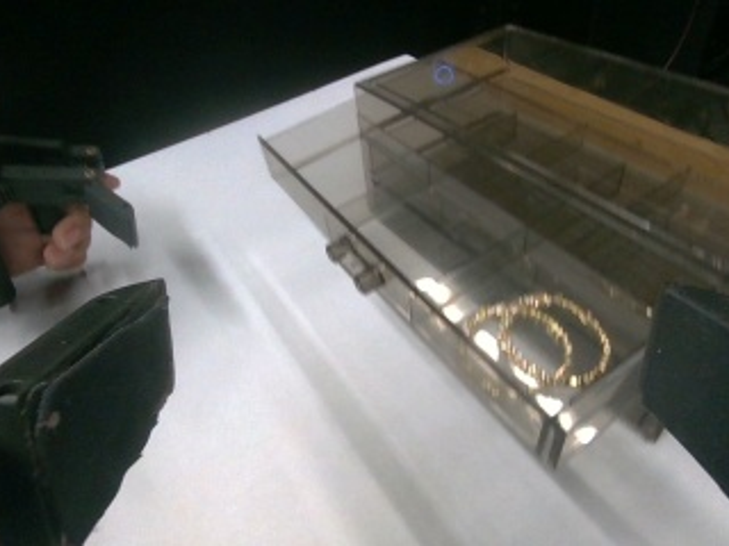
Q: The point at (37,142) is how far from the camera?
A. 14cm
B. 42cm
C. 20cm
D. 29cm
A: D
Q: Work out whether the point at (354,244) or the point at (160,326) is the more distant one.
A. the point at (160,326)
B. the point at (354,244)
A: B
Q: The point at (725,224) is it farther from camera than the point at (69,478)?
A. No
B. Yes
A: B
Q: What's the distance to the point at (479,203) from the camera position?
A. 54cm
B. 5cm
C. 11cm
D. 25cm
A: D
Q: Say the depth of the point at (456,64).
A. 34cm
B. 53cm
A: A
